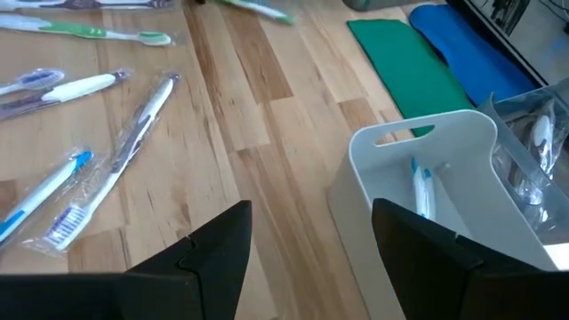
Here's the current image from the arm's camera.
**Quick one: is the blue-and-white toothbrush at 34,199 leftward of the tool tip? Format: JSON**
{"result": true}

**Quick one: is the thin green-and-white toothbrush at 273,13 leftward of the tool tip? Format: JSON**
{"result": true}

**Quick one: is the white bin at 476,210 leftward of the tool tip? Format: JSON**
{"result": false}

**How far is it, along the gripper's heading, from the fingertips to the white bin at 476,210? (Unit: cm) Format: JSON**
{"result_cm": 12.9}

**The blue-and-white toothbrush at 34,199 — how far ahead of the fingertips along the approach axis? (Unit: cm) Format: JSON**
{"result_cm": 9.0}

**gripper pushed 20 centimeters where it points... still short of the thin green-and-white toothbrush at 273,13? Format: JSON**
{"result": true}

